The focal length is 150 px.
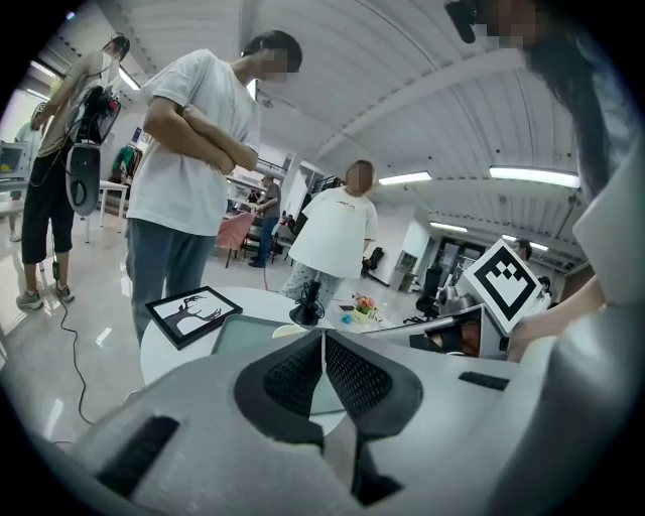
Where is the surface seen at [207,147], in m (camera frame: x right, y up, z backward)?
(-0.342, 0.323, -0.327)

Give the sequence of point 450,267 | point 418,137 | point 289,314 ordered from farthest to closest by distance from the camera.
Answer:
point 450,267 → point 418,137 → point 289,314

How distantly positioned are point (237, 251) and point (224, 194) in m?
2.69

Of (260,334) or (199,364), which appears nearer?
(199,364)

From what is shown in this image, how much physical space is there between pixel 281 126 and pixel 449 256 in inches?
271.79

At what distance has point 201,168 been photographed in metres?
0.36

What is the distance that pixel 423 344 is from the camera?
0.09 meters

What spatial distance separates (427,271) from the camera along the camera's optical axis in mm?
2283

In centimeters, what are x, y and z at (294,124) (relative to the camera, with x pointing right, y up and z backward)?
(-56.6, 267.6, -247.7)

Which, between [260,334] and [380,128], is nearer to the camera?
[260,334]

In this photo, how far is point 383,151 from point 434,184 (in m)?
1.41

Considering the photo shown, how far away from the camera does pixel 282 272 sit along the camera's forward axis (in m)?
2.70

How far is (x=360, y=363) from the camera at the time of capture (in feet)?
0.23

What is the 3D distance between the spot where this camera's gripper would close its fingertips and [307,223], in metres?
0.32

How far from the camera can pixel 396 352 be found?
70mm

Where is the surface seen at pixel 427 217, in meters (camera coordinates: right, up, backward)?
(3.686, 1.392, -4.649)

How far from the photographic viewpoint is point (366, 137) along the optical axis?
2330 mm

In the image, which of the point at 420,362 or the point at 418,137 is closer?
the point at 420,362

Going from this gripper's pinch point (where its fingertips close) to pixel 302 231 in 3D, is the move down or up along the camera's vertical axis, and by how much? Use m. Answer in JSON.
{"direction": "up", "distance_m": 0.121}

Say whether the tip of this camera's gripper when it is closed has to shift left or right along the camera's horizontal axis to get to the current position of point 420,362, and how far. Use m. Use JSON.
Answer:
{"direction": "right", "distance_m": 0.039}

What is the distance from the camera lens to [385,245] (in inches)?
194.43

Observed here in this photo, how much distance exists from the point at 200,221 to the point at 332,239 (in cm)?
46.4

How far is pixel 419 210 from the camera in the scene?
440.5 cm

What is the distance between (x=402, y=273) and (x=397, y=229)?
146.1cm

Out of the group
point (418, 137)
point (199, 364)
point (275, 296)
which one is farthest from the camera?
point (418, 137)

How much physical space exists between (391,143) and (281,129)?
92.39 inches

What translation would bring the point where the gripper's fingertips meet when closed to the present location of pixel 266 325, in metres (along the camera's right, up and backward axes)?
(-0.159, -0.130, -0.265)
